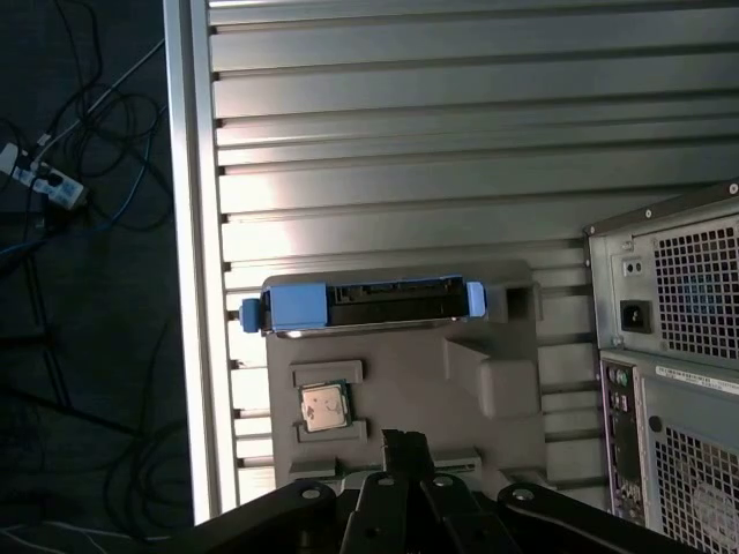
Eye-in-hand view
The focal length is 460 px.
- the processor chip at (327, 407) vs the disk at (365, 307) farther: processor chip
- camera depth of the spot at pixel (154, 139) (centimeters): 119
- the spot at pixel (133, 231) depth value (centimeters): 117
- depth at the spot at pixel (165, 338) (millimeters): 1165
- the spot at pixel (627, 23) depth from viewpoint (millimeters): 384
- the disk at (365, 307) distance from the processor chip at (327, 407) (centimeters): 16
